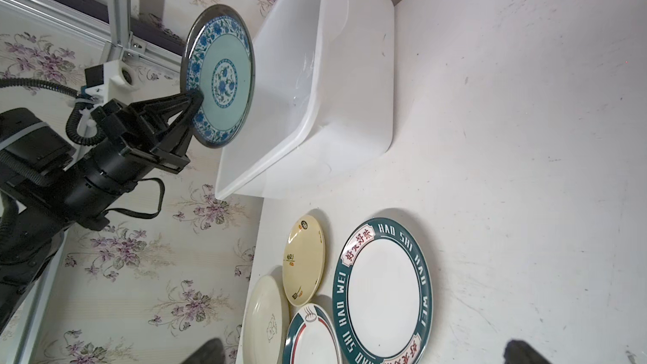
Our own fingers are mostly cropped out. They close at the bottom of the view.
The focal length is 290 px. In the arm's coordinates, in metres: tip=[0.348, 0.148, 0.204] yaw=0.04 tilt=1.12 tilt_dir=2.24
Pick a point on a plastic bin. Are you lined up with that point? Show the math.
Plastic bin: pixel (318, 124)
Where the gripper would land if lowered vertically: (568, 329)
Error right in the picture ≈ -0.162 m
Error up in the picture ≈ 0.191 m
Picture right, in the arm's axes = (cos(yaw), sin(yaw)) = (cos(0.04), sin(0.04)) = (0.999, 0.040)
Picture up, in the arm's axes = (-sin(yaw), cos(yaw)) = (-0.040, 0.999)
Move = error right × picture right + error up × picture up = -0.162 × (0.999, 0.040) + 0.191 × (-0.040, 0.999) = (-0.169, 0.184) m
Target = tip + move = (0.348, 0.148) + (-0.169, 0.184) = (0.179, 0.332) m
Distance to move = √((-0.169)² + 0.184²) = 0.250 m
Lined up (within 0.02 m)? 0.250 ≥ 0.02, so no
